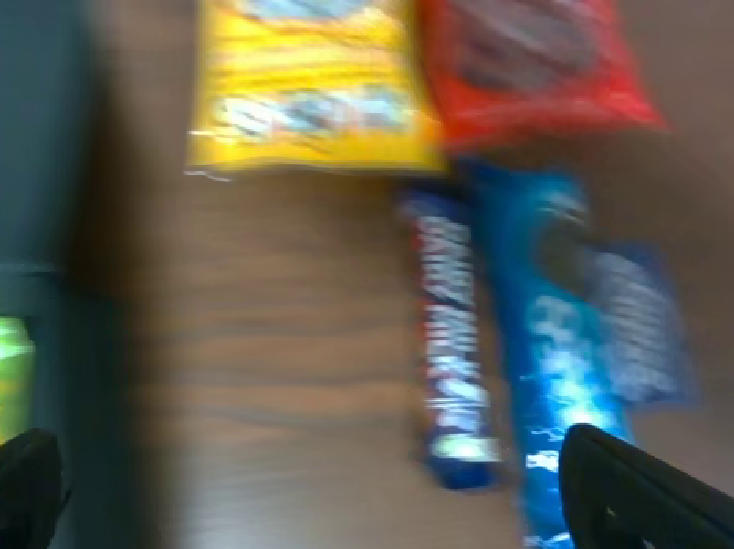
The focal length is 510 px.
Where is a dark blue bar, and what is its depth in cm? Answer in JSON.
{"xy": [449, 346], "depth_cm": 23.9}
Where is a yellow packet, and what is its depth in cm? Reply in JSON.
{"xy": [315, 79], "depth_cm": 25.7}
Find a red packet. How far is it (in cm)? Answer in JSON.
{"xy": [528, 63], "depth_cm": 25.3}
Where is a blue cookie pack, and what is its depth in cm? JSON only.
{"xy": [577, 346], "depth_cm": 22.4}
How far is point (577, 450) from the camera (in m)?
0.090
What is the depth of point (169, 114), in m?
0.274
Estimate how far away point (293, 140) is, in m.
0.254
